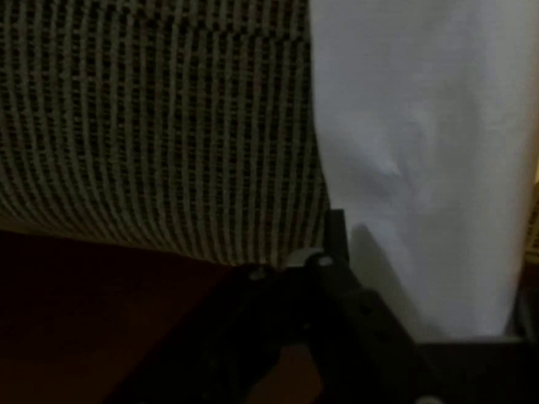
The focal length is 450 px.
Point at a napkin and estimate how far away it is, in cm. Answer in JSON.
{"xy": [436, 96], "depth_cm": 13.4}
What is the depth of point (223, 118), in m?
0.165
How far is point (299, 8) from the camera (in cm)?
15.5
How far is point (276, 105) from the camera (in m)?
0.164
